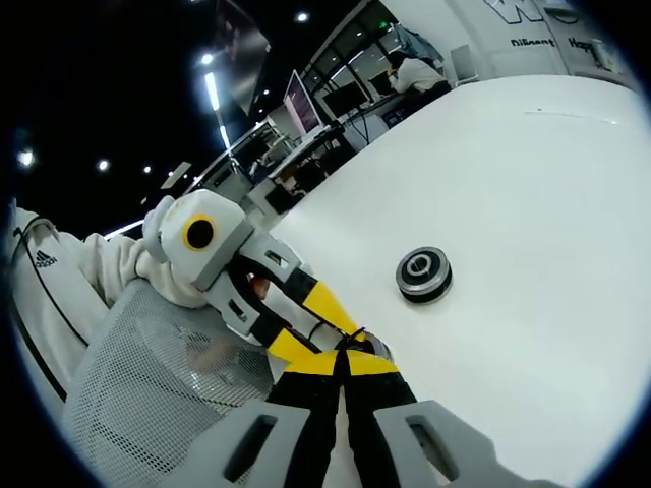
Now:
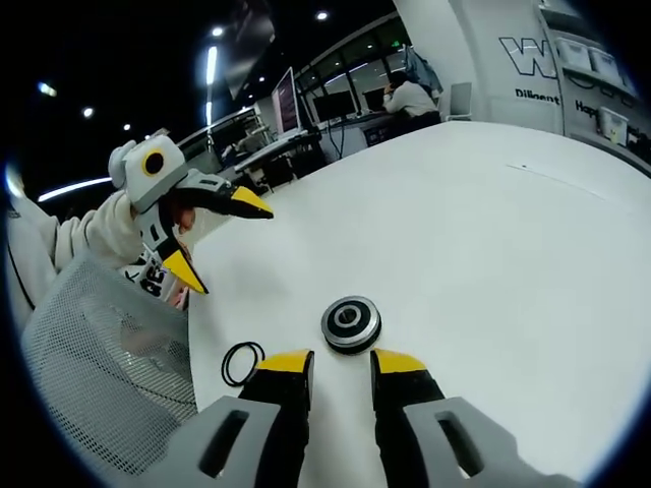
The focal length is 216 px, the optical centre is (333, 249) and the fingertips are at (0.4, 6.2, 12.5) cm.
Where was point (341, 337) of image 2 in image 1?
[415, 284]
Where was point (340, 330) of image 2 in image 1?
[414, 279]
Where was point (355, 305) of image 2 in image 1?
[425, 254]
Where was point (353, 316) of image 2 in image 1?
[424, 264]
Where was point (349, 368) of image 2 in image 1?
[426, 316]
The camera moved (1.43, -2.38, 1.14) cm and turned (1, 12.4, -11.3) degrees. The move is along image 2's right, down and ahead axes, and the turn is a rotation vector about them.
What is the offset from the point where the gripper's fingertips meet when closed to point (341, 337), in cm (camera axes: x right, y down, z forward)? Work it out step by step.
Match in image 1: (415, 284)
Lens distortion: small
With the camera's turn undone = (415, 284) rotated by (-1, -12.4, 11.3) degrees = (357, 296)
Shift in y = 296 - 337 = -41 px
Pixels from centre = 296 - 249 = 47 px
Depth = (focal length · move down - pixels from centre · move ahead) / shift = (216 · (-2.38) - 47 · 1.14) / (-41) = (-514.08 - 53.58) / (-41) = -567.66 / (-41) = 13.8 cm
Right of the camera ≈ 0.5 cm
Down from the camera ≈ 6.0 cm
From the fingertips = (right, down, depth) - fingertips = (0.5, 6.0, 13.8) - (0.4, 6.2, 12.5) = (0.1, -0.2, 1.3) cm
Between the fingers? maybe
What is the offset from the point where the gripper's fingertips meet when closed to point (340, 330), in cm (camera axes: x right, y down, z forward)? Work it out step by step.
Match in image 1: (414, 279)
Lens distortion: small
With the camera's turn undone = (414, 279) rotated by (-1, -12.4, 11.3) degrees = (357, 291)
Shift in y = 291 - 330 = -39 px
Pixels from centre = 291 - 249 = 42 px
Depth = (focal length · move down - pixels from centre · move ahead) / shift = (216 · (-2.38) - 42 · 1.14) / (-39) = (-514.08 - 47.88) / (-39) = -561.96 / (-39) = 14.4 cm
Right of the camera ≈ 0.5 cm
Down from the camera ≈ 5.7 cm
From the fingertips = (right, down, depth) - fingertips = (0.5, 5.7, 14.4) - (0.4, 6.2, 12.5) = (0.1, -0.5, 1.9) cm
Between the fingers? no
